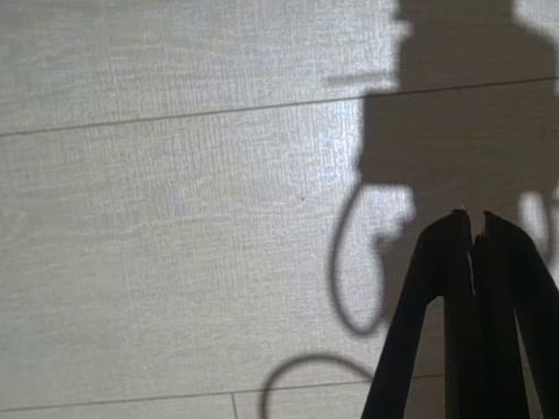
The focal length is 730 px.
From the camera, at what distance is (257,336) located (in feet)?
1.70

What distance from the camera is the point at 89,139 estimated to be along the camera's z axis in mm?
517

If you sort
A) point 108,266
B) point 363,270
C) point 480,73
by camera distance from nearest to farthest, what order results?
1. point 480,73
2. point 363,270
3. point 108,266

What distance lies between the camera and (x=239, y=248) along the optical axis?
51.0 cm

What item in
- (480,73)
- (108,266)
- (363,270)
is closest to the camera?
(480,73)

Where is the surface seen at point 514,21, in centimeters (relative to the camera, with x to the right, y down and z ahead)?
(14.8, -11.8, 45.1)

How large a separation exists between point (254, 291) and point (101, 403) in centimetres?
14.6

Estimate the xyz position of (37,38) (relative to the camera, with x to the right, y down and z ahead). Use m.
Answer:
(-0.151, -0.108, 0.512)

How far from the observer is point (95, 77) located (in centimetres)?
50.9

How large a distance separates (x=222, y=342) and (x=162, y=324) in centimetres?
4.3

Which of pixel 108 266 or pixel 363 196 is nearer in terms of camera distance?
pixel 363 196

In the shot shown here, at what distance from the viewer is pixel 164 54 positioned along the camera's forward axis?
1.633ft

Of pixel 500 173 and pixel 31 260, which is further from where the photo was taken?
pixel 31 260

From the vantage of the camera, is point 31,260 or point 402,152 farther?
point 31,260

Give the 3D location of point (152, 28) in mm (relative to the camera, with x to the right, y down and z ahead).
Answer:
(-77, -114, 496)

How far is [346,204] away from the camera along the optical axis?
490mm

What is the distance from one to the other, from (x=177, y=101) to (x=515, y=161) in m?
0.22

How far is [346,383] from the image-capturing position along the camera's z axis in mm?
510

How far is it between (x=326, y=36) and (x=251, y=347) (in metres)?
0.22

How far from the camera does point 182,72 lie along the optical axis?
497mm

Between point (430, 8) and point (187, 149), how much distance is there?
0.18 meters

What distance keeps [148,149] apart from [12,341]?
17.6 centimetres

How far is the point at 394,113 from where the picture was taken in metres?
0.47
